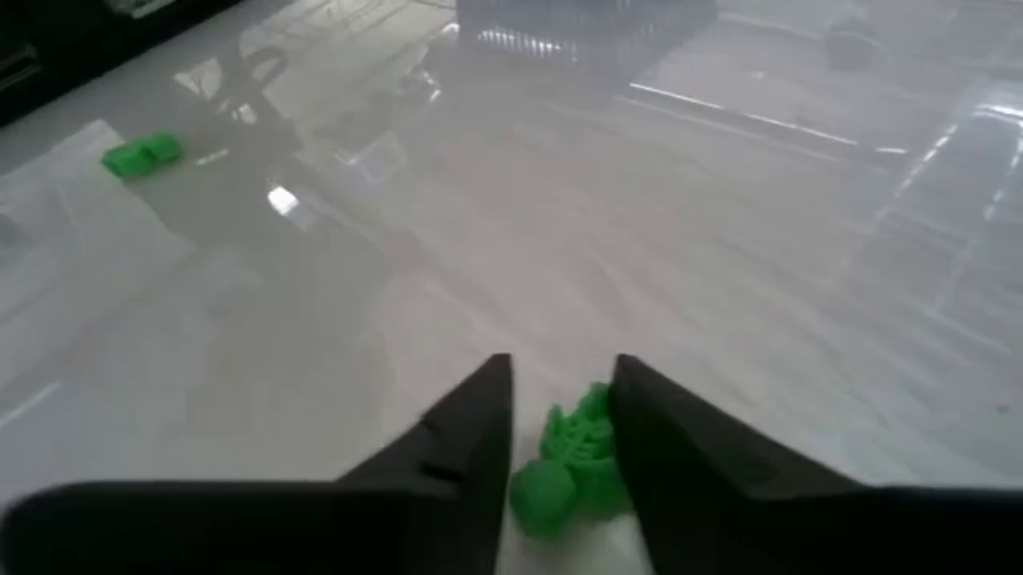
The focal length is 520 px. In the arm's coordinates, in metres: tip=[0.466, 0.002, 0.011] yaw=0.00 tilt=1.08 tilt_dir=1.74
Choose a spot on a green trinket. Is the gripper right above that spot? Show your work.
Green trinket: pixel (571, 463)
Going straight down, the gripper lands at: (571, 396)
Error right in the picture ~ -0.001 m
Error up in the picture ~ -0.015 m
Picture right, in the arm's axes = (cos(yaw), sin(yaw)) = (cos(0.00), sin(0.00)) = (1.000, 0.000)
Picture up, in the arm's axes = (-sin(yaw), cos(yaw)) = (0.000, 1.000)
Move = error right * picture right + error up * picture up = -0.001 * (1.000, 0.000) + (-0.015) * (0.000, 1.000) = (-0.001, -0.015) m
Target = tip + move = (0.466, 0.002) + (-0.001, -0.015) = (0.465, -0.013) m
Length of the move = sqrt((-0.001)**2 + (-0.015)**2) = 0.015 m
Lined up (within 0.02 m)? 0.015 < 0.02, so yes
